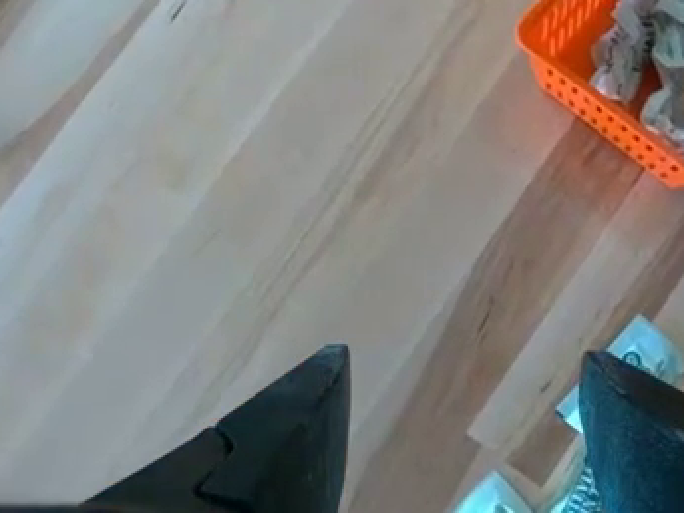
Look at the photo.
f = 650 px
farther from camera (the spot at (98, 386) vs the spot at (589, 108))	spot at (98, 386)
the spot at (573, 98) camera range (millimetres)	296
the spot at (311, 185) vs the spot at (665, 94) depth delta (millimetres)	46
the spot at (279, 189) z distance from camera (millimetres)	342
viewer distance to the spot at (603, 285) (millimetres)	305
